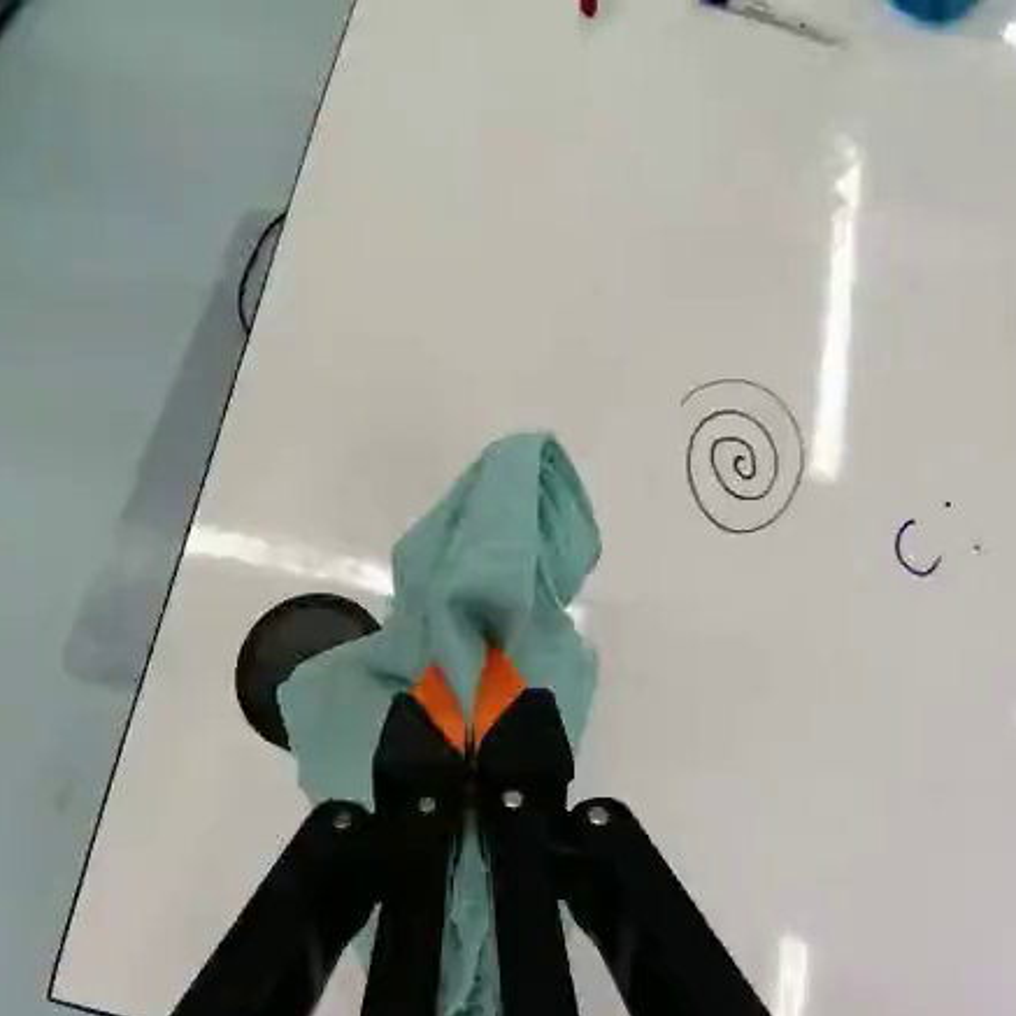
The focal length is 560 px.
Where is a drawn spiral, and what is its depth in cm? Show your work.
Pixel: (747, 449)
Endpoints: (686, 458), (802, 454)
Size in pixels = √((802 - 686)² + (458 - 454)²) = 116 px
True size ≈ 7.4 cm
Depth = focal length × true size / size in pixels = 560 × 7.4 / 116 = 35.7 cm
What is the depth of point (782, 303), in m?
0.374
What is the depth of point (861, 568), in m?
0.330
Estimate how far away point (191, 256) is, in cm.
131.6
